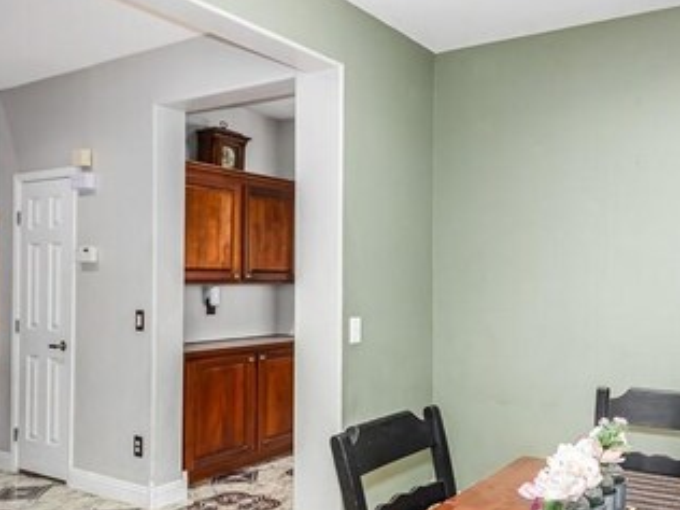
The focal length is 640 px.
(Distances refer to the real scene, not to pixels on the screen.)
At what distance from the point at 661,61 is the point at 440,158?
135 centimetres

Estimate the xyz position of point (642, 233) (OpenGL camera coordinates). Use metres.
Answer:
(1.53, 0.11, -3.04)

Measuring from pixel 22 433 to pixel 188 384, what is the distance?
1.44 m

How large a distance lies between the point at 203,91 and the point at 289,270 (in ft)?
7.17

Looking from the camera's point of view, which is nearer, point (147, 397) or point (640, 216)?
point (640, 216)

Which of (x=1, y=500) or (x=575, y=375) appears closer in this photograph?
(x=575, y=375)

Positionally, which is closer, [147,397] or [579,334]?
[579,334]

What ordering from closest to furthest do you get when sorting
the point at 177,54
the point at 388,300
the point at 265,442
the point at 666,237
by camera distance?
the point at 666,237 < the point at 388,300 < the point at 177,54 < the point at 265,442

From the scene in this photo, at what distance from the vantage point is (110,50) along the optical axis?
4.38 metres

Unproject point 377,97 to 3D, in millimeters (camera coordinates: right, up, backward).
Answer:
(222, 835, -3490)

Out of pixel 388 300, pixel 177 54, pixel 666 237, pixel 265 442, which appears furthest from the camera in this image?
pixel 265 442

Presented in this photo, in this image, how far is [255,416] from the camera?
5.06m

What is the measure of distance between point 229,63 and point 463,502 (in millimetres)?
2858

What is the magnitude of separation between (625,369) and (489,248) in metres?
1.02

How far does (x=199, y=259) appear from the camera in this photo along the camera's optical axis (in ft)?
16.2

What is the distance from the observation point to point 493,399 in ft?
11.6

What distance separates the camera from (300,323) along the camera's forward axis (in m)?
3.39

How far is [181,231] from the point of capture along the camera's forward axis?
14.6 feet

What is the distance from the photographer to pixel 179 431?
4395 mm

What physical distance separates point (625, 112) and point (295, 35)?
1662mm

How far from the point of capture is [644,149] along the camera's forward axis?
10.0 feet

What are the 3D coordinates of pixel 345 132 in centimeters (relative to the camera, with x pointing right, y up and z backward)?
(5, 61, -328)

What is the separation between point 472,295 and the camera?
12.1 feet
